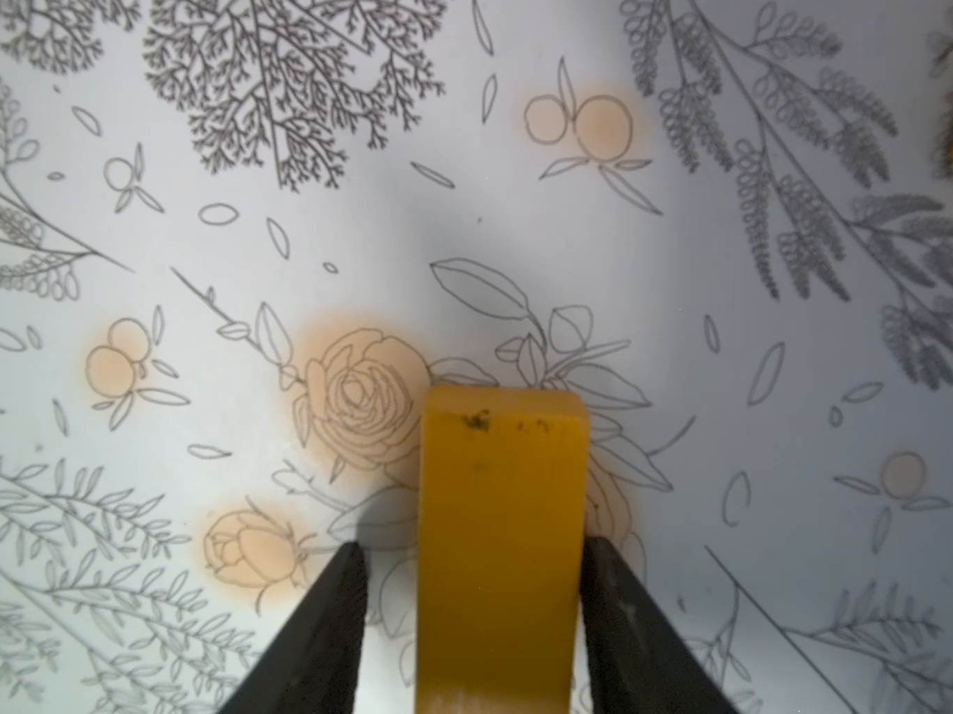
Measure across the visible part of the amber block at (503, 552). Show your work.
Actual span ≈ 2.9 cm
Edge pixels: (418, 549), (582, 555)
Span in the image = √((582 − 418)² + (555 − 549)²) = 164 px
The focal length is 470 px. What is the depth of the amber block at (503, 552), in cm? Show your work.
Distance = focal length × actual span / span in the image = 470 × 2.9 / 164 = 8.3 cm
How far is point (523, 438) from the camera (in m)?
0.081
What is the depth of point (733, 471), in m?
0.097
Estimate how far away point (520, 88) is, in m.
0.090
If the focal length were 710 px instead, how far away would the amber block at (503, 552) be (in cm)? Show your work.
Distance = focal length × actual span / span in the image = 710 × 2.9 / 164 = 12.6 cm
